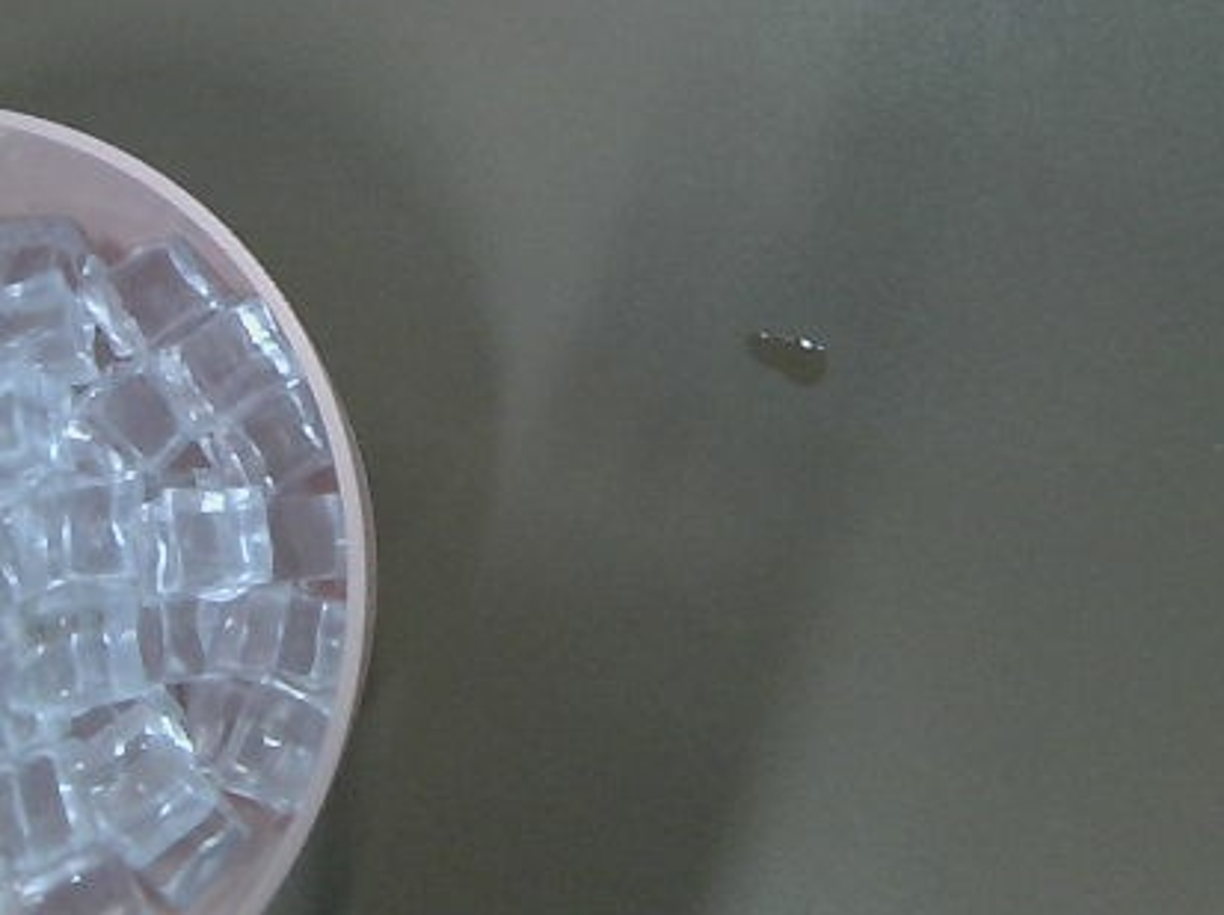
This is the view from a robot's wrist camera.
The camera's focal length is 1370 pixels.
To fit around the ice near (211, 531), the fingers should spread 2.5 centimetres.
